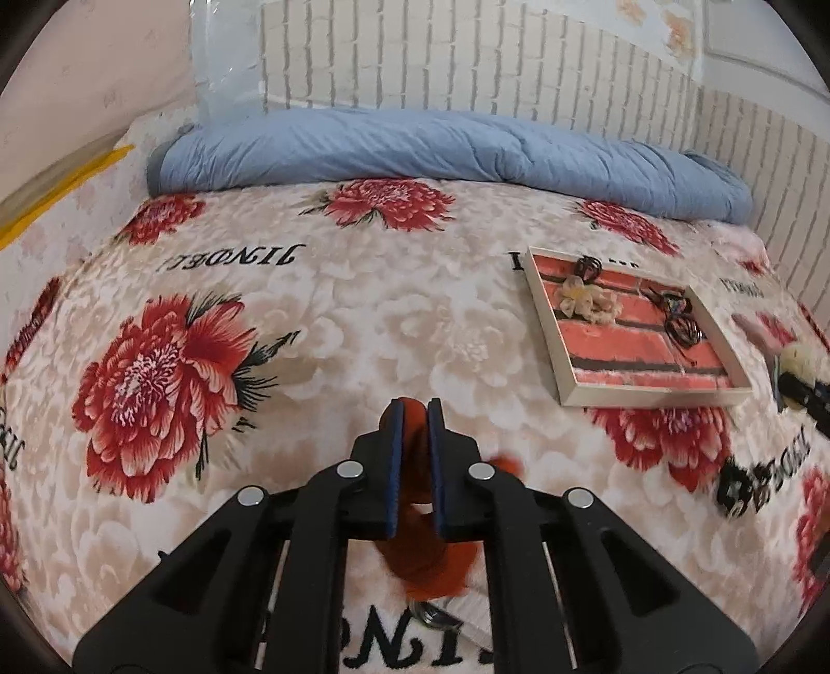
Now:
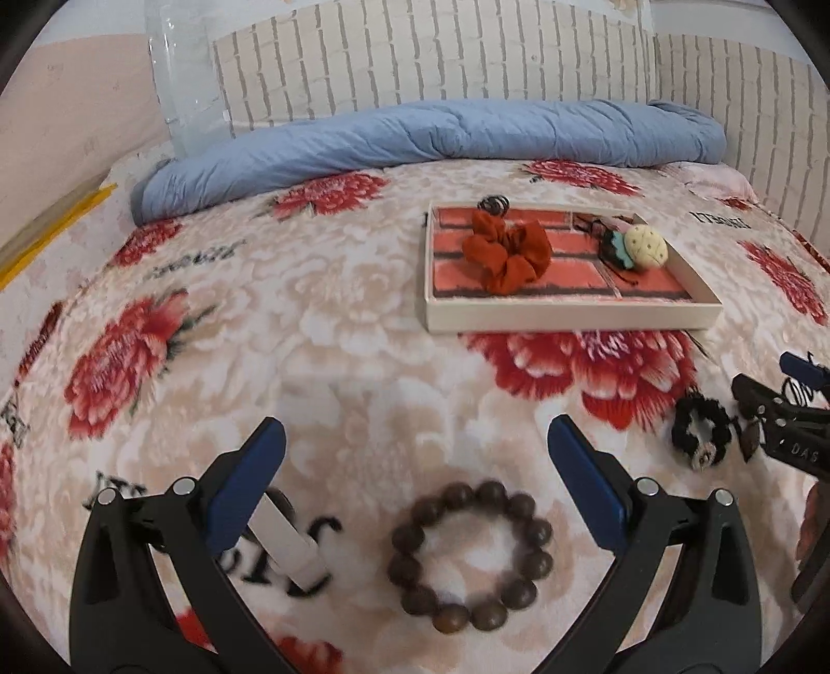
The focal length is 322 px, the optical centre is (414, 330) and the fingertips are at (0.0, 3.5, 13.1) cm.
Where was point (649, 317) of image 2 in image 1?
[709, 399]
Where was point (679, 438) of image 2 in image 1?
[722, 497]
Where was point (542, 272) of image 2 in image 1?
[631, 344]
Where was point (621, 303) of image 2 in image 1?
[698, 390]
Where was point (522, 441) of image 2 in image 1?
[638, 505]
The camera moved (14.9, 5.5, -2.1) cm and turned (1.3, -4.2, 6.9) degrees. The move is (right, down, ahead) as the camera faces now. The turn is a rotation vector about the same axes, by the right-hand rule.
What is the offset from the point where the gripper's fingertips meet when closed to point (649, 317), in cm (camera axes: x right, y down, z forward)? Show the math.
In image 1: (709, 399)
Lens distortion: too large to triangulate
Depth by eye ≈ 24.2 cm
Right of the camera ≈ 22.0 cm
Down from the camera ≈ -1.2 cm
From the fingertips = (right, down, depth) - fingertips = (22.0, -1.2, 24.2) - (0.0, 3.5, 13.1) = (22.0, -4.7, 11.1) cm
Between the fingers? no
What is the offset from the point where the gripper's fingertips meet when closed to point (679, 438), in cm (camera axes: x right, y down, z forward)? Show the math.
In image 1: (722, 497)
Lens distortion: too large to triangulate
Depth by eye ≈ 16.6 cm
Right of the camera ≈ 19.5 cm
Down from the camera ≈ 8.0 cm
From the fingertips = (right, down, depth) - fingertips = (19.5, 8.0, 16.6) - (0.0, 3.5, 13.1) = (19.5, 4.5, 3.5) cm
Between the fingers? no
